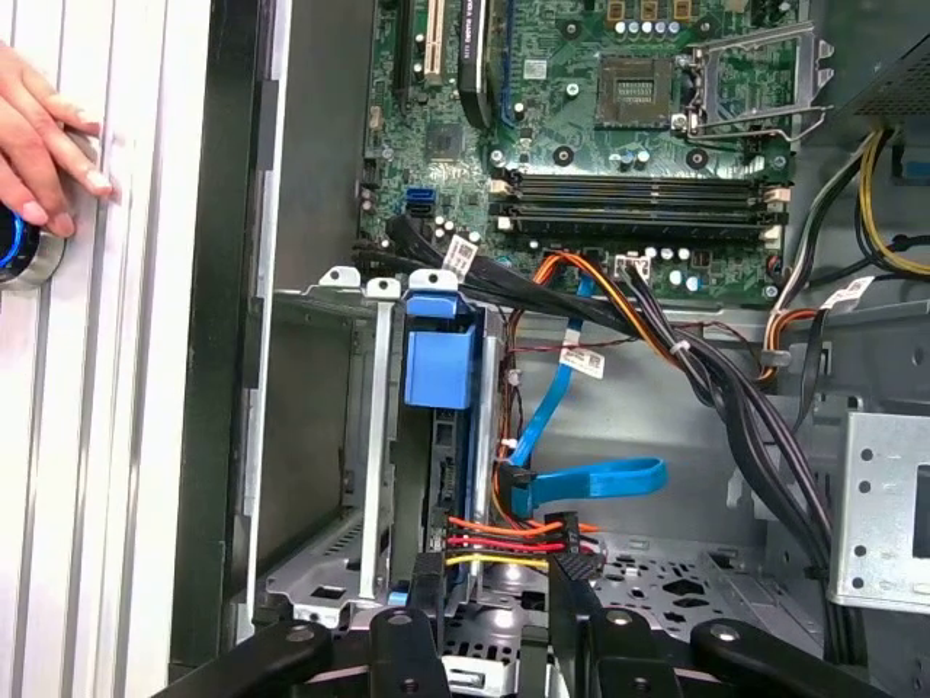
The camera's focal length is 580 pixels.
How wide should I open the fingers to get around the blue block at pixel x=441, y=356, in cm? Use a full sentence.

The physical width of the blue block at pixel x=441, y=356 comes out to 2.3 centimeters.

Estimate how far from the lens the motherboard is. Report lengths in cm. Use a full sentence.

In this image, the depth of the motherboard is roughly 34.1 centimeters.

What's the distance to the blue block at pixel x=441, y=356 from the camera position, in cm? Use a full sentence.

Along the camera's viewing axis, the blue block at pixel x=441, y=356 is 20.4 centimeters out.

